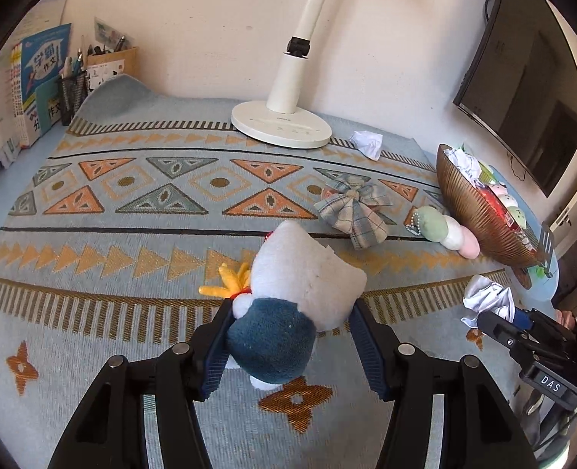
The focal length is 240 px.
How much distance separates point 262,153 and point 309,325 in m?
0.231

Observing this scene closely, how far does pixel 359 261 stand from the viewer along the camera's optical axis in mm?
196

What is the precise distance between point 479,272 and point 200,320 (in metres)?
0.332

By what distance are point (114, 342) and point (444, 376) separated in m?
0.167

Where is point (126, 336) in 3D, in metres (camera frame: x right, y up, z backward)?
(-0.100, -0.061, -0.108)

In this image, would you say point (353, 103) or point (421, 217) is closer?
point (421, 217)

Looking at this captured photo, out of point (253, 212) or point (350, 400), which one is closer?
point (350, 400)

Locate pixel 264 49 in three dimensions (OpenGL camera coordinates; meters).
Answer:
(-0.044, 0.323, -0.315)

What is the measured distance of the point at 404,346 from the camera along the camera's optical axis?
71 mm

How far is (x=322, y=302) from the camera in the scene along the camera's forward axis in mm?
97

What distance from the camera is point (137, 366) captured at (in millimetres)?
61

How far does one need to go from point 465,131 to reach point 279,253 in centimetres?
68.6

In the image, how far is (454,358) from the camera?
0.484ft

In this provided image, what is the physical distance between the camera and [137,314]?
0.391 feet

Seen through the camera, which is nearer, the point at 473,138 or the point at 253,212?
the point at 253,212

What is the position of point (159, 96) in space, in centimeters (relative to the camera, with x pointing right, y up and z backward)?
(-23.2, 24.9, -32.2)

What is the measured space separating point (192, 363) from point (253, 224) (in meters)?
0.138

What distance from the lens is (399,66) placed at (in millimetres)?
350

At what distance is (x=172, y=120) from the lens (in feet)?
0.948

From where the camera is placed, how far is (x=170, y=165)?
22.1cm

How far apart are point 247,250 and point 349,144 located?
283mm

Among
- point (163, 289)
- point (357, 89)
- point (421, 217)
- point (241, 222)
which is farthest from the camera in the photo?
point (357, 89)

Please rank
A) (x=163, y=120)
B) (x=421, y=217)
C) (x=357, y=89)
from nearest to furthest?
(x=421, y=217) < (x=163, y=120) < (x=357, y=89)
